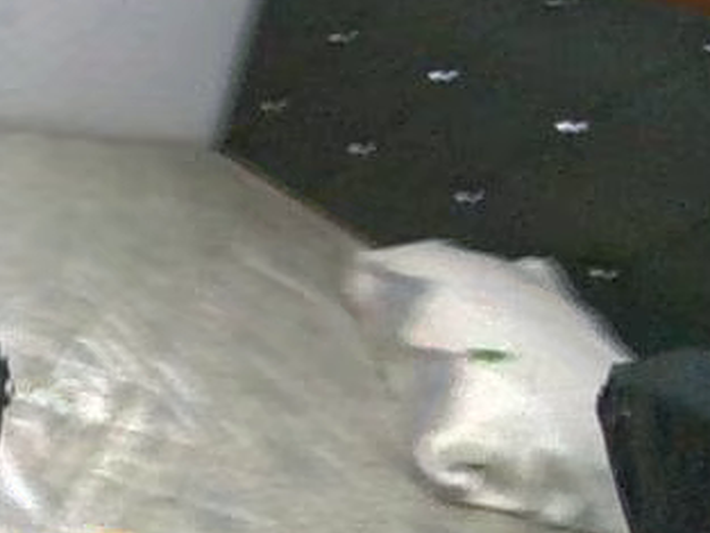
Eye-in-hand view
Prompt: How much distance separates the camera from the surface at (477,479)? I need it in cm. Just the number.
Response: 99.4

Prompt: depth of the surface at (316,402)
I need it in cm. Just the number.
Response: 109.5

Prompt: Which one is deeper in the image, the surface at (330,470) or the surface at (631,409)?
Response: surface at (330,470)

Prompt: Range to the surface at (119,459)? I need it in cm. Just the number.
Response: 82.9

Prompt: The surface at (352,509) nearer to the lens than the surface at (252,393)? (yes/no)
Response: Yes

